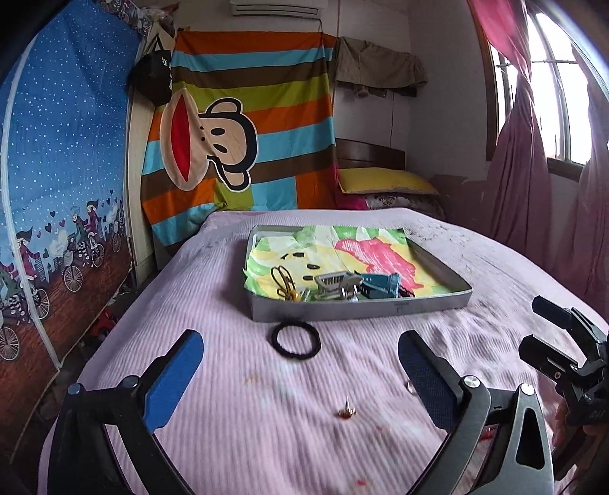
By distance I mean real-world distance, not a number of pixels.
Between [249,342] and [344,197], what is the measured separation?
1212mm

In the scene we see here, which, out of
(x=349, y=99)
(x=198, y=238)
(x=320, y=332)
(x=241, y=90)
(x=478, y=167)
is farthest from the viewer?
(x=349, y=99)

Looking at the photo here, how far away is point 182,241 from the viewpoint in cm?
123.5

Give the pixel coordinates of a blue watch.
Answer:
(381, 286)

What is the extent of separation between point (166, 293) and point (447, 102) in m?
1.927

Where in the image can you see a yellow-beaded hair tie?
(286, 284)

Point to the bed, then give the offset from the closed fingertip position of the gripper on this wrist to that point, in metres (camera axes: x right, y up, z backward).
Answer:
[228,289], offset (-0.090, 0.004, -0.152)

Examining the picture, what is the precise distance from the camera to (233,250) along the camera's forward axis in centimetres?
39.6

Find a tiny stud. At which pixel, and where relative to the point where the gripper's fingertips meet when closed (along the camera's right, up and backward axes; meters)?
[345,412], offset (0.036, -0.084, -0.029)

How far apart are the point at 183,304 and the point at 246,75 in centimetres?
173.4

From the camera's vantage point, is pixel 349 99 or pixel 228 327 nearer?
pixel 228 327

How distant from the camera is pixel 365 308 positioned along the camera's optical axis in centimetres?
26.5

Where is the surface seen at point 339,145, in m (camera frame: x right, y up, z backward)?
(0.291, 0.911, -1.604)

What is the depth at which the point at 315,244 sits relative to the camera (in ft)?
1.499

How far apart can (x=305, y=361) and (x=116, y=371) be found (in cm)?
17.7

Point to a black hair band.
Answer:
[296, 340]

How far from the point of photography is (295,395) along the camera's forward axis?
0.555ft

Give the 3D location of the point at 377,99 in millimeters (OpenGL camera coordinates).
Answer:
(630, 1370, -1501)

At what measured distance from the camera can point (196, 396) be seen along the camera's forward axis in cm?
14.1

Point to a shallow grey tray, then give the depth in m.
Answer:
(434, 305), 0.288 m

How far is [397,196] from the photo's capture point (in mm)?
1293

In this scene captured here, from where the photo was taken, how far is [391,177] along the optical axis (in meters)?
1.311

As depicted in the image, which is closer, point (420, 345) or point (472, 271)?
point (420, 345)
